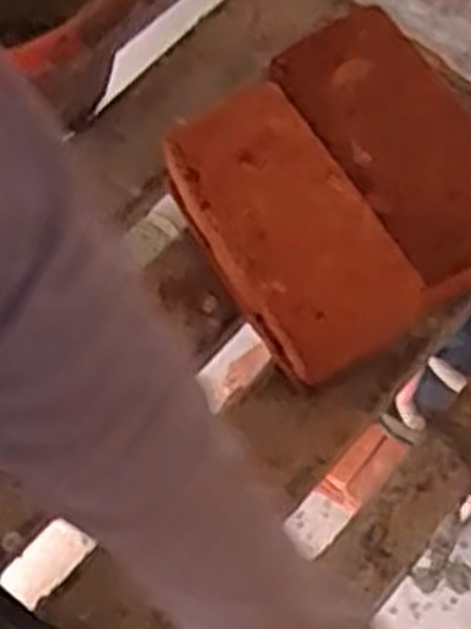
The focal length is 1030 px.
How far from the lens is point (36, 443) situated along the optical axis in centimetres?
41.3

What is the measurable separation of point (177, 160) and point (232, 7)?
18.7cm

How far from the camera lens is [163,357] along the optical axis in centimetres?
41.7

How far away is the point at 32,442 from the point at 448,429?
0.278 m

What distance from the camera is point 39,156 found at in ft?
1.214

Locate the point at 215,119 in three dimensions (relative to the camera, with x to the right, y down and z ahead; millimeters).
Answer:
(-11, -110, 588)

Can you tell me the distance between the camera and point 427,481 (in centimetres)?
58.5

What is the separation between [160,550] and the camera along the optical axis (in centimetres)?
41.1

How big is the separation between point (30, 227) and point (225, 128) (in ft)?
0.768

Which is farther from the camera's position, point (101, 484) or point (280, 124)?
point (280, 124)

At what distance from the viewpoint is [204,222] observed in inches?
22.90

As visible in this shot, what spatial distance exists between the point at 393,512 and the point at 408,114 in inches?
8.92

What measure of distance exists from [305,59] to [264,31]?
119mm

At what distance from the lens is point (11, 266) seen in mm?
367

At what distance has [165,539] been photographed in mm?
406

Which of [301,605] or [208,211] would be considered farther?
[208,211]

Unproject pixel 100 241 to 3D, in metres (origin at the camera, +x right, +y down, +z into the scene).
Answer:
(-0.051, -0.028, 0.399)

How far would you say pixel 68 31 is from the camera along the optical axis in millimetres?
518

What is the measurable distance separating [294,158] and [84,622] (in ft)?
0.915

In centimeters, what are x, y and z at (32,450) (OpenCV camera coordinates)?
(-8.1, 5.5, 41.8)

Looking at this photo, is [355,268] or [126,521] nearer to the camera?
[126,521]
